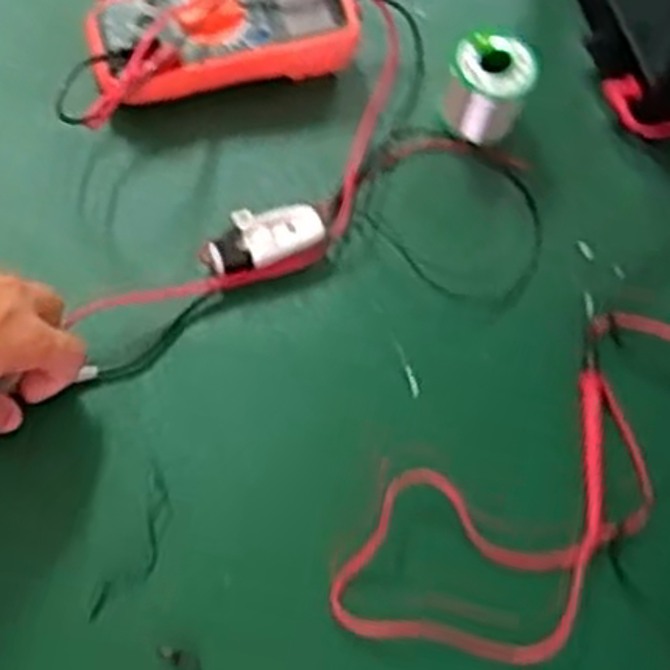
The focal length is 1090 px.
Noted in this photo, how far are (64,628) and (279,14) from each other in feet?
1.290

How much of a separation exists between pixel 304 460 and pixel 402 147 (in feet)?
0.735

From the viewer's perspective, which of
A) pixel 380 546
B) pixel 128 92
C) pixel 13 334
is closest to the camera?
pixel 13 334

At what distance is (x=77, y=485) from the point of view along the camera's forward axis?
0.609 m

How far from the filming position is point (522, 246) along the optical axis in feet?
2.285

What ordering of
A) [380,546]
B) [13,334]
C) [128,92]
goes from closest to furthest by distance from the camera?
[13,334] → [380,546] → [128,92]

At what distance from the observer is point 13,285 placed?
1.818ft

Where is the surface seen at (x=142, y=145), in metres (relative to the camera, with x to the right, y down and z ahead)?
(-0.125, -0.122, 0.695)

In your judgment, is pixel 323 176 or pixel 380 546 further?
pixel 323 176

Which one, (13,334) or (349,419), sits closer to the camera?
(13,334)

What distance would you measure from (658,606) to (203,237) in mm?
331

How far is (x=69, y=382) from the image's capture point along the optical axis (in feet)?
2.000

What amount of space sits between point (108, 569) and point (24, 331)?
13.6cm

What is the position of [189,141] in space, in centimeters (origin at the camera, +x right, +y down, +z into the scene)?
(-9.5, -12.7, 70.3)

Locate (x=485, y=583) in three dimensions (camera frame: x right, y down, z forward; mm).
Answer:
(79, 131, 607)

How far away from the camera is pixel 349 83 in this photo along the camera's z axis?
73.6 centimetres

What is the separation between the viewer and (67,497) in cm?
60.5

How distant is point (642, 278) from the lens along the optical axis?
691 millimetres

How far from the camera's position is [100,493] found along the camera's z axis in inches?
23.99

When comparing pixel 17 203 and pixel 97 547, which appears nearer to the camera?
pixel 97 547

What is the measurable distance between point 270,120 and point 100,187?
126 millimetres

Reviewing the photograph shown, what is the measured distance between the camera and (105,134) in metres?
0.689

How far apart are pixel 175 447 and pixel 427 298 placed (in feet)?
0.579
